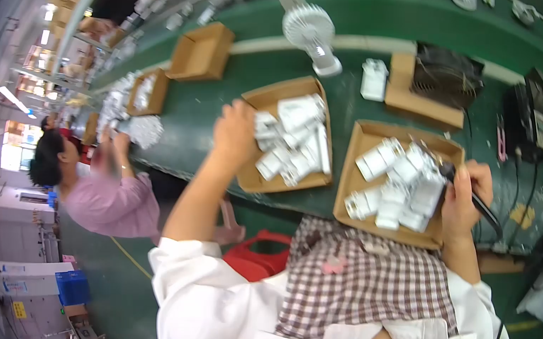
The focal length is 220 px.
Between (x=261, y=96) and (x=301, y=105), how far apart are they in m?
0.092

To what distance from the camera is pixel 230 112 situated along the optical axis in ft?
1.346

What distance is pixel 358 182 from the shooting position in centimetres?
40.4

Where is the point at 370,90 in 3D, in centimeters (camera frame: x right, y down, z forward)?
(20.7, -16.9, 40.6)

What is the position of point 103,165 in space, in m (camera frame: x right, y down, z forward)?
(-0.716, -0.020, 0.729)

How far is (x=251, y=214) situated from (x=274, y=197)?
898mm

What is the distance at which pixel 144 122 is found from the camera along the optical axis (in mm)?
760

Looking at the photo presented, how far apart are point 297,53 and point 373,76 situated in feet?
0.878

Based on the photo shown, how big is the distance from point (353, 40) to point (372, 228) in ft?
1.403

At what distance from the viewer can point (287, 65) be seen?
59.1 centimetres

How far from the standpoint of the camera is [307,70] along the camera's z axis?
0.598 meters

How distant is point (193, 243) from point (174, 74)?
0.571 metres

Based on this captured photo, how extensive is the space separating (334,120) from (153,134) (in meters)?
0.642

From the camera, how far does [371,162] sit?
0.393 metres

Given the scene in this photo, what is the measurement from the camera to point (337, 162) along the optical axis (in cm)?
42.8

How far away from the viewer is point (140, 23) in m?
1.338

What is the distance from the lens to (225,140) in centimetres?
37.8

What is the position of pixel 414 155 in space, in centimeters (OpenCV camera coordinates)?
(26.3, -2.7, 34.1)
